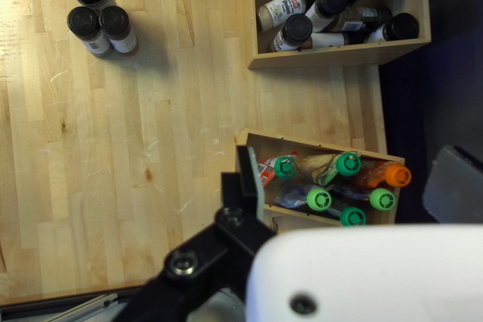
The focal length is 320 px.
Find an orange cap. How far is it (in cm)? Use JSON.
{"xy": [397, 174], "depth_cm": 44.9}
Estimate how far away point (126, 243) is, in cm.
58.4
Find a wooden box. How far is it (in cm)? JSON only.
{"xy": [377, 52], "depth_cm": 54.1}
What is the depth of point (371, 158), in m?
0.557
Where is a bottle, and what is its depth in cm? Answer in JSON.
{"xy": [113, 20], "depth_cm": 48.0}
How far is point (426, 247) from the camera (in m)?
0.083
